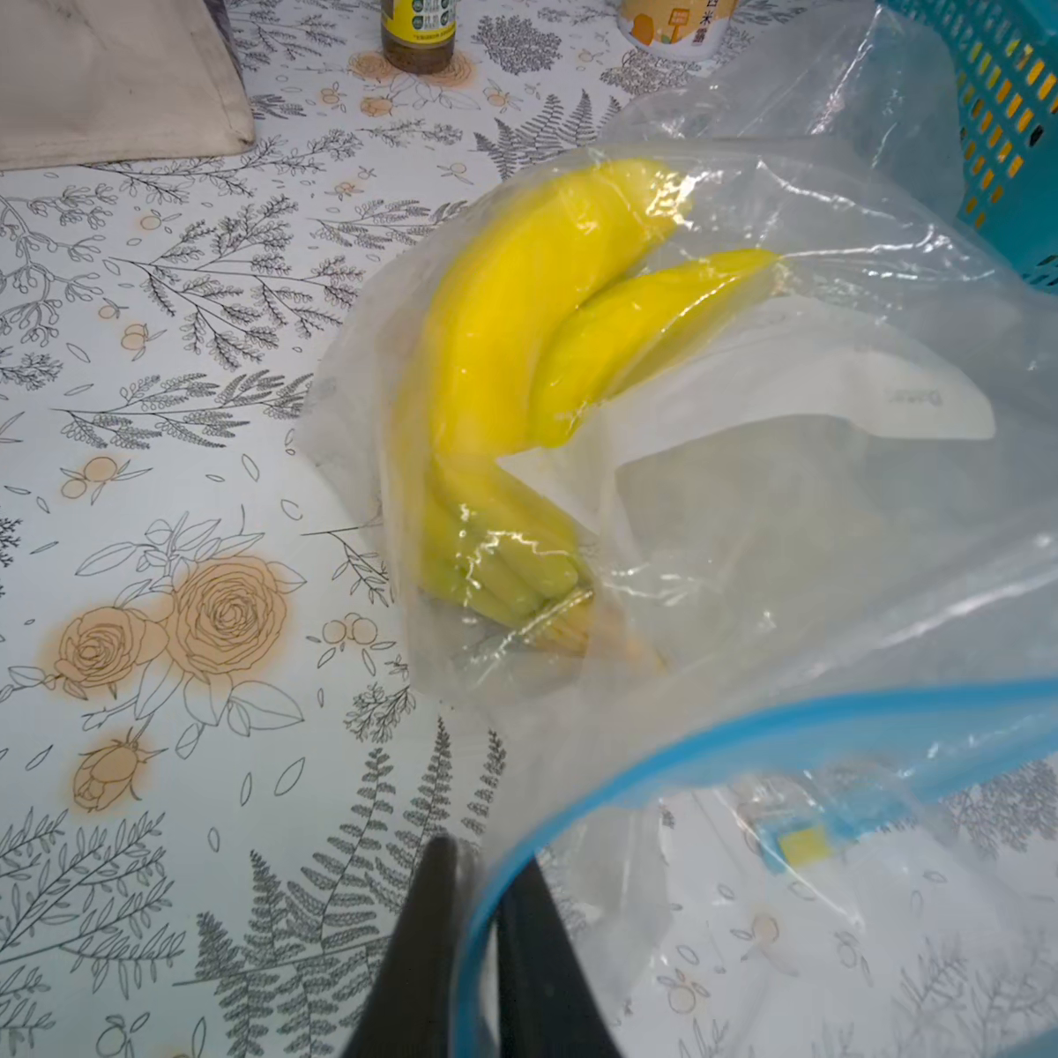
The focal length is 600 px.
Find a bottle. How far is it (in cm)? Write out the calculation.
Location: (426, 46)
Edges: (382, 37), (455, 37)
Size in the image = 455 - 382 = 73 px
True size ≈ 4.3 cm
Depth = focal length * true size / size in the image = 600 * 4.3 / 73 = 35.3 cm
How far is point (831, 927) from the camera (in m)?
0.188
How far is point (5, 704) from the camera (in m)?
0.192
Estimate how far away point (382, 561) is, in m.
0.225
